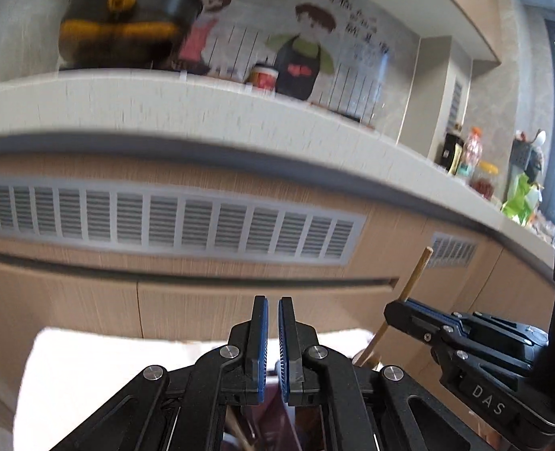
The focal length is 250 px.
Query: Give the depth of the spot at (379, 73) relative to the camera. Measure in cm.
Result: 80.9 centimeters
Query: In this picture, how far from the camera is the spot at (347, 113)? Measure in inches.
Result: 33.5 inches
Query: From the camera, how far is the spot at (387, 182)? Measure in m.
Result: 0.287 meters
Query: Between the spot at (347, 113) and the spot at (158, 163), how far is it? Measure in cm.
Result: 82.7 centimeters
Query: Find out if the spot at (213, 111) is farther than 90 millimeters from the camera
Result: yes
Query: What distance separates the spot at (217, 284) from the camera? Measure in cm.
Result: 31.0 centimeters
